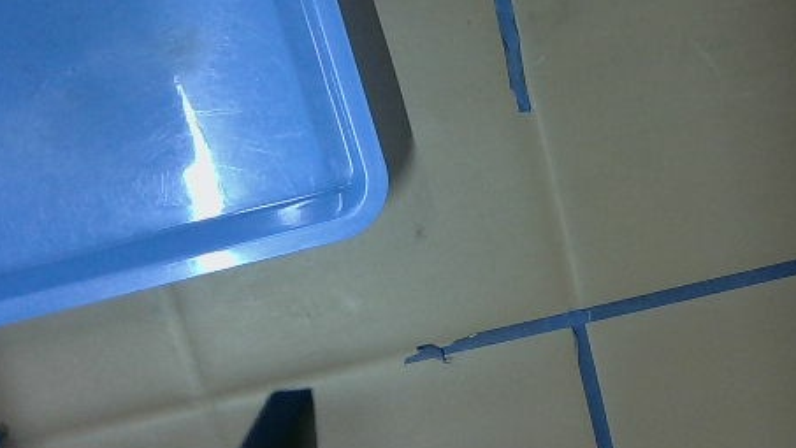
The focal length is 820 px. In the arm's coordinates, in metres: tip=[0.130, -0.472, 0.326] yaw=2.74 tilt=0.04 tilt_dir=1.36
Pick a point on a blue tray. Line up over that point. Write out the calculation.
Blue tray: at (153, 118)
Going straight down, the gripper lands at: (516, 124)
Error right in the picture ≈ -0.216 m
Error up in the picture ≈ 0.010 m
Picture right, in the arm's axes = (cos(yaw), sin(yaw)) = (cos(2.74), sin(2.74)) = (-0.920, 0.391)
Picture up, in the arm's axes = (-sin(yaw), cos(yaw)) = (-0.391, -0.920)
Move = error right × picture right + error up × picture up = -0.216 × (-0.920, 0.391) + 0.010 × (-0.391, -0.920) = (0.195, -0.094) m
Target = tip + move = (0.130, -0.472) + (0.195, -0.094) = (0.325, -0.566) m
Length of the move = √(0.195² + (-0.094)²) = 0.216 m
Already lined up (within 0.02 m)? 0.216 ≥ 0.02, so no
